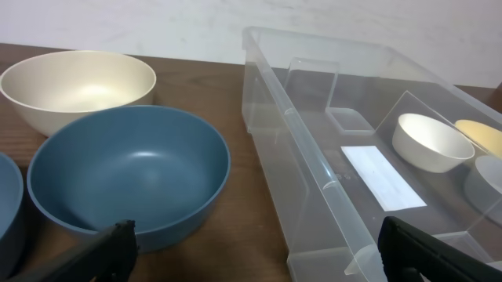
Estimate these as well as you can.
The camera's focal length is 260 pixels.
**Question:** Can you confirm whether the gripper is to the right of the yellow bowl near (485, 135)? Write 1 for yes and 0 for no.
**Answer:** 0

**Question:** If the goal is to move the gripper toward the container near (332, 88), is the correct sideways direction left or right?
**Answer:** right

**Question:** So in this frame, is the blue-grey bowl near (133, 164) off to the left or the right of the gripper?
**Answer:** left

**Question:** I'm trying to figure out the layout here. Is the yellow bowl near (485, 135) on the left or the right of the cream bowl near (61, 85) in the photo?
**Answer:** right

